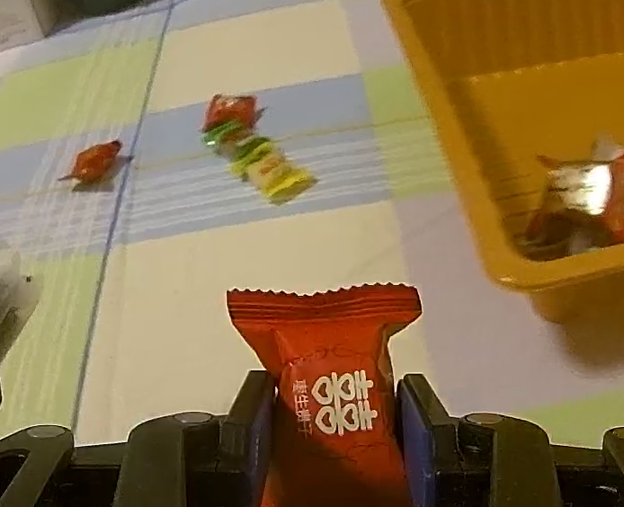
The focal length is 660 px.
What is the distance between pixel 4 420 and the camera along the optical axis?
0.316m

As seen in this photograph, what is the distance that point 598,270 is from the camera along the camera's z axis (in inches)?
8.87

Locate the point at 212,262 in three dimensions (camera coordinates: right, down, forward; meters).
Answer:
(-0.054, 0.005, 0.368)

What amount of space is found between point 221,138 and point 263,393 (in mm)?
326

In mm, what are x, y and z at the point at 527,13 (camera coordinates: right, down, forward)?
(145, -162, 419)

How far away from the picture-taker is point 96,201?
43.5 cm

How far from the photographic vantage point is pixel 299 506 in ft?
0.415

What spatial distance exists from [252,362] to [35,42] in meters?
0.524

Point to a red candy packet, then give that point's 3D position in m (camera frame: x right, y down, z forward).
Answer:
(329, 416), at (0.003, 0.032, 0.129)

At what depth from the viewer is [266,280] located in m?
0.350

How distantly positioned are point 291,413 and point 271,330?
20 mm

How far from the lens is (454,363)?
0.289 m

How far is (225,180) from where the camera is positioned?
0.418 m

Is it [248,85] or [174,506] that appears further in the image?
[248,85]

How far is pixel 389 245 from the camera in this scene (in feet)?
1.145

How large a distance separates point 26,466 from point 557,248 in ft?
0.877

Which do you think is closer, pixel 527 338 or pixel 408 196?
pixel 527 338

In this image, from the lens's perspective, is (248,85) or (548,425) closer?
(548,425)
